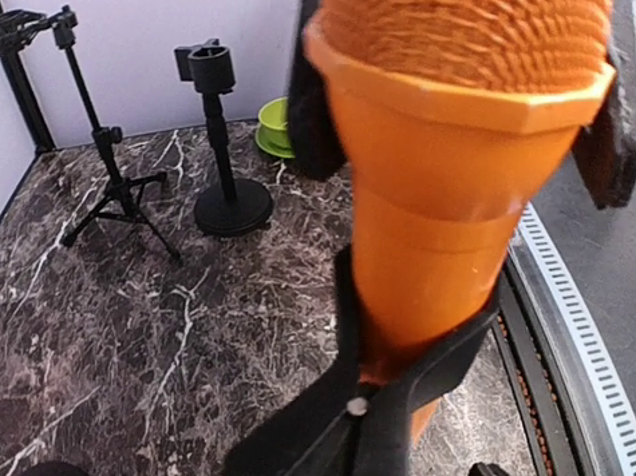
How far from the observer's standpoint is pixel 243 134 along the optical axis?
766mm

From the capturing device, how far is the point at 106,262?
563 mm

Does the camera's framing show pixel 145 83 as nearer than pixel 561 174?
No

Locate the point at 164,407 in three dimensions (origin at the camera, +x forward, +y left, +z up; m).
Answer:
(0.417, 0.152, -0.167)

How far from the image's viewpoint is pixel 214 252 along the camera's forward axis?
56.7cm

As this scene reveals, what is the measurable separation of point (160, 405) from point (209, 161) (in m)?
0.417

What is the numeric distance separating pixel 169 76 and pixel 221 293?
0.501 m

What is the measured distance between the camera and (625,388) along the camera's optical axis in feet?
1.276

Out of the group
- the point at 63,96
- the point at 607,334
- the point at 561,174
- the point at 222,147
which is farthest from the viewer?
the point at 63,96

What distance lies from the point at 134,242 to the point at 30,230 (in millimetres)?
209

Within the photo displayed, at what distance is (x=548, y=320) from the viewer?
0.460 m

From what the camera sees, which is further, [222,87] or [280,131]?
[280,131]

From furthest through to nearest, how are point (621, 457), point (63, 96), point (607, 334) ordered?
point (63, 96), point (607, 334), point (621, 457)

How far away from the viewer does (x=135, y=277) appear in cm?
54.4

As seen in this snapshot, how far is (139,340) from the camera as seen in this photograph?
475 mm

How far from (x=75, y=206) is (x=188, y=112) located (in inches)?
12.31

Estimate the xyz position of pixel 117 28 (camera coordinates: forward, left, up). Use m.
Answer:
(0.727, 0.362, 0.387)

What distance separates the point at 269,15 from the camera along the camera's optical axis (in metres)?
0.745

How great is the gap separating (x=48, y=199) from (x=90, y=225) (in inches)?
5.31

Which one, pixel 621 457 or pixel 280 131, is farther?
pixel 280 131

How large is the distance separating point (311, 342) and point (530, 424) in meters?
0.236

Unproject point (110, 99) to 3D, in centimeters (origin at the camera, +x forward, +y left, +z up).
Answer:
(82.6, 41.1, 28.0)

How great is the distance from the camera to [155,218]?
62.2cm
